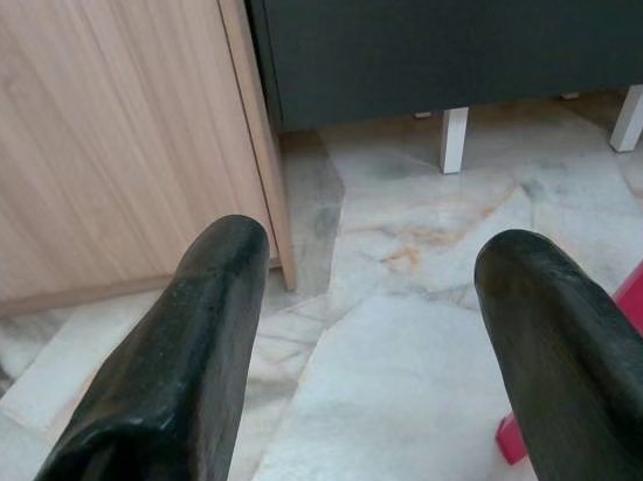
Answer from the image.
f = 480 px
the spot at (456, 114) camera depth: 37.4 inches.
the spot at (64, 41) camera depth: 20.0 inches.
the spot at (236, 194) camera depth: 27.1 inches.
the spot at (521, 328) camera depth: 3.3 inches.
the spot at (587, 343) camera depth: 2.5 inches.
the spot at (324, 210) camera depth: 39.6 inches.
